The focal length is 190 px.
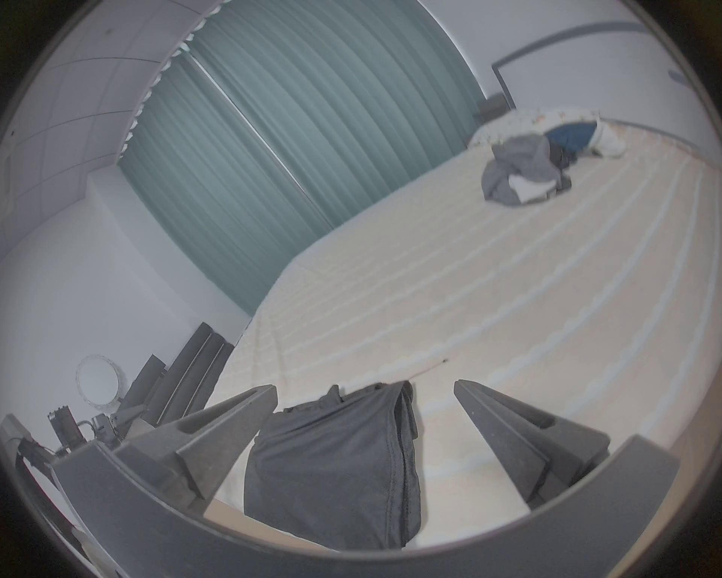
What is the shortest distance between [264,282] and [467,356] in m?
2.197

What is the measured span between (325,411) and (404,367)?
0.457 ft

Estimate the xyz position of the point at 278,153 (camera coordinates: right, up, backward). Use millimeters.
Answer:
(-667, 1097, -1316)

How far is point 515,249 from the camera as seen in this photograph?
29.5 cm

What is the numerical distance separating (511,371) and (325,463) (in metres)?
0.264

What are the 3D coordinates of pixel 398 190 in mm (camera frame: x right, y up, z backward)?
(245, 627, -1151)

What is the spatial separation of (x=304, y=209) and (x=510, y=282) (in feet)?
5.443

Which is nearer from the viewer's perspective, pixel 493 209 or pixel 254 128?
pixel 493 209

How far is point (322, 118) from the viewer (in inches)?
45.95

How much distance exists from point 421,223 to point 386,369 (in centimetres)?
48.2

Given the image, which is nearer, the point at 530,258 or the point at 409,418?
the point at 409,418

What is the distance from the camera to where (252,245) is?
1787mm

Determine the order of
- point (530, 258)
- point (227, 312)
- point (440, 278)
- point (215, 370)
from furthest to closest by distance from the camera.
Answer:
point (227, 312)
point (215, 370)
point (440, 278)
point (530, 258)

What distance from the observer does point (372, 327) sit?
38.8cm

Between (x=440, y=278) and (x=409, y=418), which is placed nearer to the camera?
(x=409, y=418)

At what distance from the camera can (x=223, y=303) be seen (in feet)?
6.850

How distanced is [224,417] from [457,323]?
29.8 centimetres

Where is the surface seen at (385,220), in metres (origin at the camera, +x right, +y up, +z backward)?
(0.111, 0.307, -0.839)

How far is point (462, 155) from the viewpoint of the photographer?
37.73 inches

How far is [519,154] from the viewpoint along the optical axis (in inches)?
12.92

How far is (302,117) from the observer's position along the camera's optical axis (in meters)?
1.156

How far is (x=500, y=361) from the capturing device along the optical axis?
0.199m

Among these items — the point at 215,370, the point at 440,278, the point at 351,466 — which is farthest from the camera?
the point at 215,370
